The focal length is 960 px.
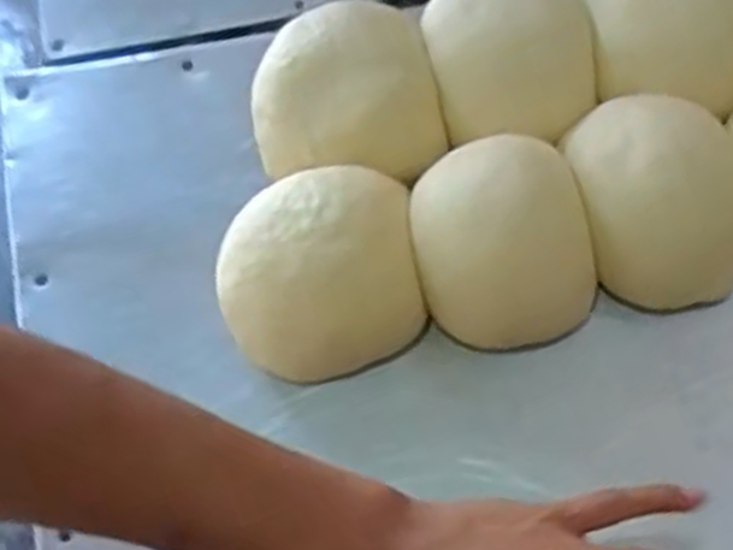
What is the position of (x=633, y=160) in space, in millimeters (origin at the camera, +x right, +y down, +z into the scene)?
(139, -59, 495)

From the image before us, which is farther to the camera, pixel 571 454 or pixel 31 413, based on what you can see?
pixel 571 454

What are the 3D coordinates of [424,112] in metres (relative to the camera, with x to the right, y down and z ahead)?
(0.034, -0.088, 0.548)

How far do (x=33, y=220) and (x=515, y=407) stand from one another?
30.0cm

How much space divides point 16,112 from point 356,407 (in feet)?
0.960

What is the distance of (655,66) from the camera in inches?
21.50

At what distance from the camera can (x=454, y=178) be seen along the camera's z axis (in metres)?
0.520

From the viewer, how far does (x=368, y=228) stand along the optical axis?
505 millimetres

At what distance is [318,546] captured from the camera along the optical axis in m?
0.361

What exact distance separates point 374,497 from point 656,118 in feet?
0.844

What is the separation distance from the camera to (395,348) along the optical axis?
527mm

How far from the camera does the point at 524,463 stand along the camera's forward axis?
497mm

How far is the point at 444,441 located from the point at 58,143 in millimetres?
302

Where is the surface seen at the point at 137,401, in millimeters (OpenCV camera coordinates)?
(-81, 47, 363)

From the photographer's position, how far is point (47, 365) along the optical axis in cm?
35.8

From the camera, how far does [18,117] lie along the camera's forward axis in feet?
2.126

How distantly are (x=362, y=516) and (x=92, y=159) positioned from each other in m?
0.340

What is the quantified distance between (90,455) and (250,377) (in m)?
0.186

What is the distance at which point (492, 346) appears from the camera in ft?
1.721
